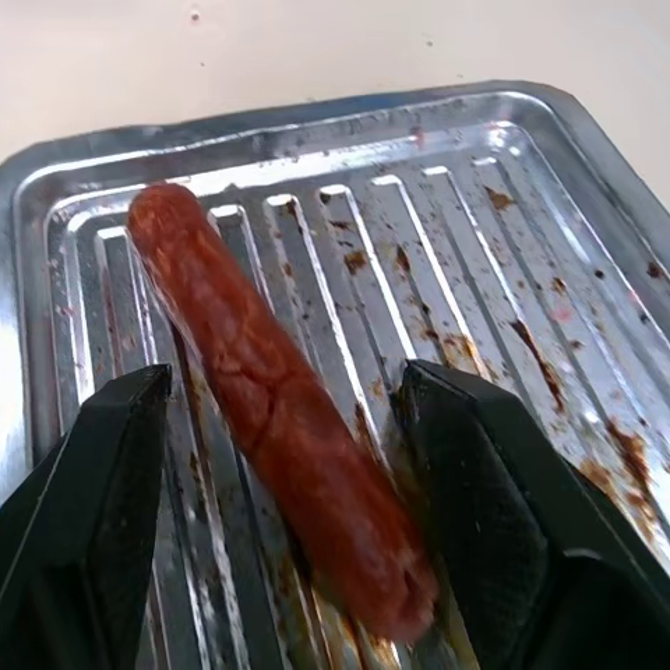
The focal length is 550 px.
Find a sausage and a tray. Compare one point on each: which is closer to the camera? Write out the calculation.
Sausage: pixel (356, 531), depth ≈ 8.0 cm
Tray: pixel (464, 226), depth ≈ 13.0 cm
Compare the depths: 8.0 < 13.0
Closer to the camera: sausage
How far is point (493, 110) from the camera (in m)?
0.140
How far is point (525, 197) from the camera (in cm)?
13.6
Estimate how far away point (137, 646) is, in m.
0.079
